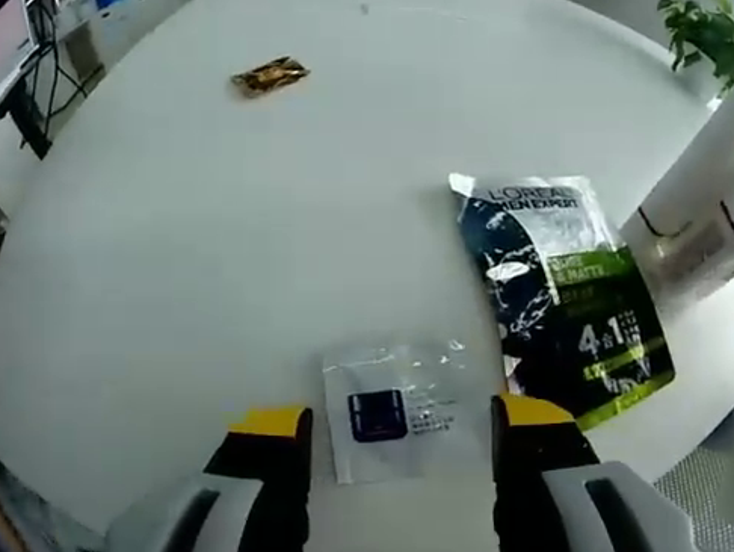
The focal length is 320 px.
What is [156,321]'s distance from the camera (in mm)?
148

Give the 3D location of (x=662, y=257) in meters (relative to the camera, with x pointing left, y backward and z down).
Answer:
(-0.181, -0.133, -0.007)

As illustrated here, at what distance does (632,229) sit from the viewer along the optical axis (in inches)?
5.95

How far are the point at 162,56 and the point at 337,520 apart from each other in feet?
1.833

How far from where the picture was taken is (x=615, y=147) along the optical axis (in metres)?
0.216

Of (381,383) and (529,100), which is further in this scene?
(529,100)

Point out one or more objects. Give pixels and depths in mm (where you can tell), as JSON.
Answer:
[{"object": "potted plant", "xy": [706, 37]}, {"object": "tall white tube", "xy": [716, 156]}, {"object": "blue label", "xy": [399, 412], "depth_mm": 129}, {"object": "gold wrapper", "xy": [269, 76], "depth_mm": 248}, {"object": "white round table", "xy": [210, 239], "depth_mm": 170}]

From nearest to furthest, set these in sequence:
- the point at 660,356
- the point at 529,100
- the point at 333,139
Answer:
the point at 660,356, the point at 333,139, the point at 529,100

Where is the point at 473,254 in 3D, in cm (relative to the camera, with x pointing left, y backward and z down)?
(-5.6, -16.1, -1.1)

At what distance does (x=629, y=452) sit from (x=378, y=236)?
0.623 ft

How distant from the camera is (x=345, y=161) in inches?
7.71

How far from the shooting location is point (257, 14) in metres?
0.365

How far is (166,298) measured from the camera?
0.154 metres

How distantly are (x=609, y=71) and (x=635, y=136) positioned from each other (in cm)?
20.9

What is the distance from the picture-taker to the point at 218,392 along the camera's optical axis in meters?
0.133

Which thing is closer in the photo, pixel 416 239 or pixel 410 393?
pixel 410 393

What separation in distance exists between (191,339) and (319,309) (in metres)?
0.070

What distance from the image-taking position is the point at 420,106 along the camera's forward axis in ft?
0.737
